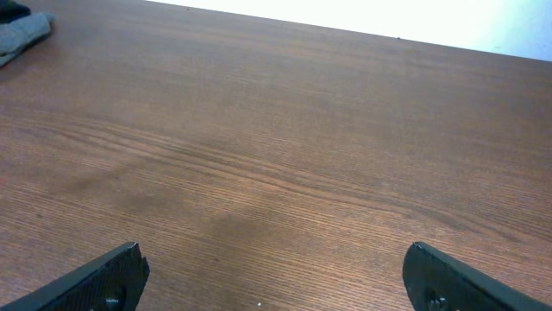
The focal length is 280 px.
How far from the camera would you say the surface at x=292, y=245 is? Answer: roughly 238 mm
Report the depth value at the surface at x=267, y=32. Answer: roughly 533 mm
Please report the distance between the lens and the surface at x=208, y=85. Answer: roughly 396 mm
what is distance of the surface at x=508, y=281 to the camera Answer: roughly 228 mm
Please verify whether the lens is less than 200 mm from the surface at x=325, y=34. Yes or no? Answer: no
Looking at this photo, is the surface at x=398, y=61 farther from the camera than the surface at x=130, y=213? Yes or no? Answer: yes
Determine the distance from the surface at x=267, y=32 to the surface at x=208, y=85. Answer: roughly 209 mm
